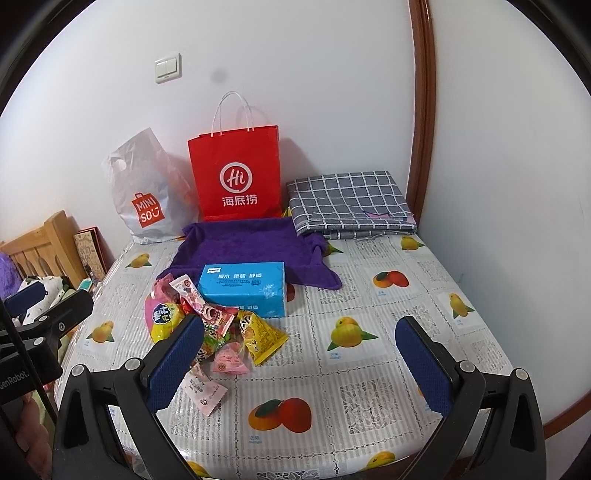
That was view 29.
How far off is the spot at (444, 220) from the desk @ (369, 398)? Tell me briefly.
approx 0.597 m
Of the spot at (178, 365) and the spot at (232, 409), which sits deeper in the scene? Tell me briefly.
The spot at (232, 409) is the more distant one.
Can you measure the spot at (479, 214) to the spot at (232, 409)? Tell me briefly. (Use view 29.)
That's roughly 0.686 m.
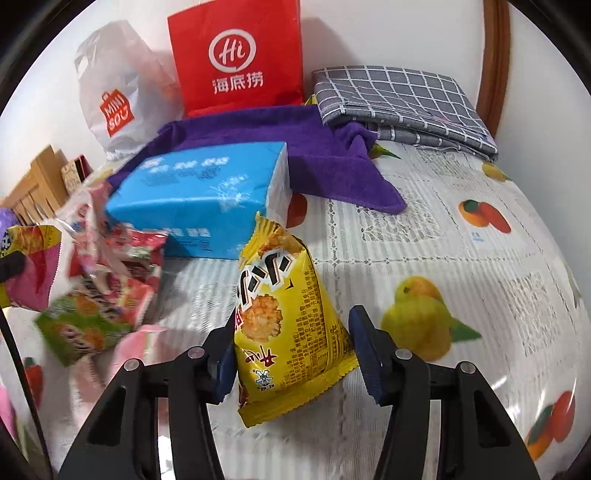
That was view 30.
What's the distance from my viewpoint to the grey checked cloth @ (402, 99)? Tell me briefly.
I'd estimate 0.313 m.
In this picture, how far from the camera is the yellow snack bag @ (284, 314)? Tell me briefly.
0.081 m.
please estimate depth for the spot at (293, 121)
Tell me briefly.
I'd estimate 0.334 m.
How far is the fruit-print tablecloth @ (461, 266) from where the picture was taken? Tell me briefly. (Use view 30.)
About 0.154 m from the camera.
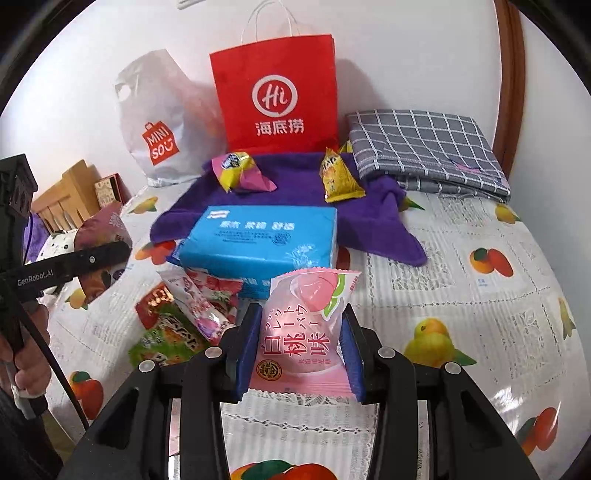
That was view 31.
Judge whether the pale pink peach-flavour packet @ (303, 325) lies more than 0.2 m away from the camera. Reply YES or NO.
NO.
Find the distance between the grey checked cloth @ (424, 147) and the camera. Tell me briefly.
It's roughly 0.362 m from the lens.
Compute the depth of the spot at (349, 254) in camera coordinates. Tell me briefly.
The camera is 0.263 m from the spot at (349, 254).
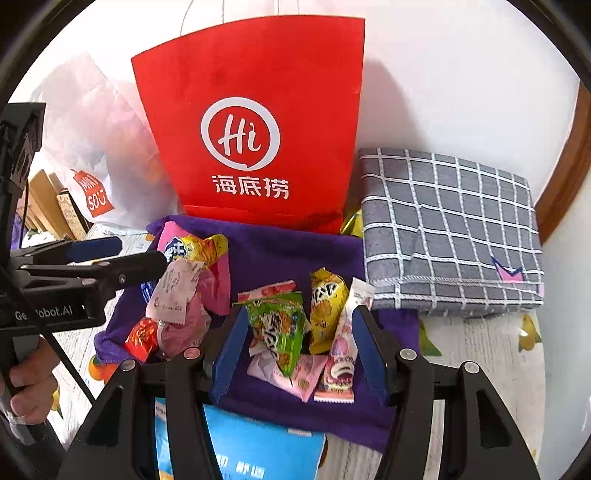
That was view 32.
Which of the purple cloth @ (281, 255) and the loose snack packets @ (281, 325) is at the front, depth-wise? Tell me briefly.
The nearer one is the loose snack packets.
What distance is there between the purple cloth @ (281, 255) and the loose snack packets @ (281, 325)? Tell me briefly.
I'd say 0.128 m.
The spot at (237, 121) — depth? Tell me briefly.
The spot at (237, 121) sits about 0.181 m away.
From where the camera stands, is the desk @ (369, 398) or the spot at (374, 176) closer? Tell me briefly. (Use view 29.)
The desk @ (369, 398) is nearer the lens.
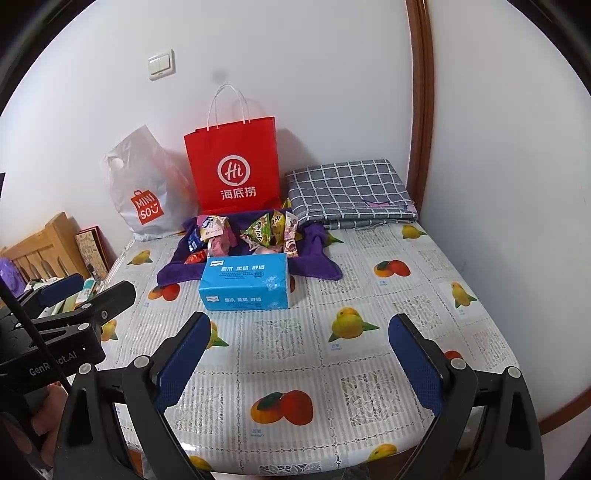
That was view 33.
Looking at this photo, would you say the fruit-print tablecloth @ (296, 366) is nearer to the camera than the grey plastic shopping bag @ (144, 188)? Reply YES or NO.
YES.
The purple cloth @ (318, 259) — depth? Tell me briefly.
Approximately 0.435 m.
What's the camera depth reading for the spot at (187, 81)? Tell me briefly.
I'd say 0.459 m.
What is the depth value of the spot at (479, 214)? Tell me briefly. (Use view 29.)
That's 0.463 m.
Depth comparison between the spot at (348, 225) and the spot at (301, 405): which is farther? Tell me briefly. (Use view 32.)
The spot at (348, 225) is more distant.
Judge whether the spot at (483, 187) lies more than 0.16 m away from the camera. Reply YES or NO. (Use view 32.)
YES.
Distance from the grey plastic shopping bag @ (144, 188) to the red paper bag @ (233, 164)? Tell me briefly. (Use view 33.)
Just about 0.249 m.
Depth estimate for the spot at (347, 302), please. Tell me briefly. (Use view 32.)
The camera is 0.201 m from the spot at (347, 302).
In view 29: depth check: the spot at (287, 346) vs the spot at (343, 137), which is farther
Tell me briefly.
The spot at (343, 137) is further away.
